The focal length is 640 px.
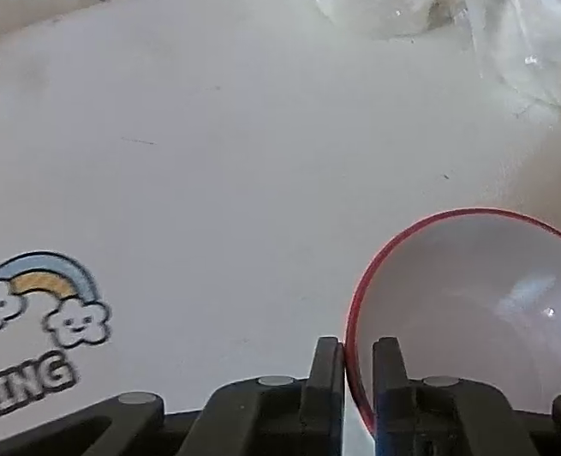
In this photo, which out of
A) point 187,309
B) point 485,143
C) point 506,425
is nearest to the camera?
point 506,425

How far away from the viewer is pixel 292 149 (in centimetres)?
26.8

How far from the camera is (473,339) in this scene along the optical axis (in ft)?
0.588

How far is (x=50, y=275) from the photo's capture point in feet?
0.741

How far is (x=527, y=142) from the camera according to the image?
11.17 inches

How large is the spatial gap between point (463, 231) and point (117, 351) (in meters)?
0.121

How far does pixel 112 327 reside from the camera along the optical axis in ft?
0.713

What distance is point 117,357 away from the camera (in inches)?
8.34

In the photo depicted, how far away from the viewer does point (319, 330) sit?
22.5cm

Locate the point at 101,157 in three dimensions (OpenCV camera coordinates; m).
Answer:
(-0.074, -0.028, 0.256)

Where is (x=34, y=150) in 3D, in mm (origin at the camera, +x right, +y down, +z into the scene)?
(-103, -31, 254)

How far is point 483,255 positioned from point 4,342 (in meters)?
0.162

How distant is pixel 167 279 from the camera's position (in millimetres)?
230

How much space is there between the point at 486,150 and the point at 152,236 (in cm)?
15.1

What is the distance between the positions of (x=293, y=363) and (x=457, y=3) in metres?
0.198

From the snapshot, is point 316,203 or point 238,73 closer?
point 316,203

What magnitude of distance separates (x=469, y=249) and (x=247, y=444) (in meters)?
0.114

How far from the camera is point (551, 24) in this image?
0.250m

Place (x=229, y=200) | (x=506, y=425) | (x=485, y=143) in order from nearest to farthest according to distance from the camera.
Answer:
1. (x=506, y=425)
2. (x=229, y=200)
3. (x=485, y=143)

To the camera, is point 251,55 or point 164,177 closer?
point 164,177

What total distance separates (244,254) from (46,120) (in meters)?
0.107

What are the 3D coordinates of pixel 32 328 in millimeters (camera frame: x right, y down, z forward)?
(-88, 36, 213)

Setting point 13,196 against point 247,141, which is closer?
point 13,196
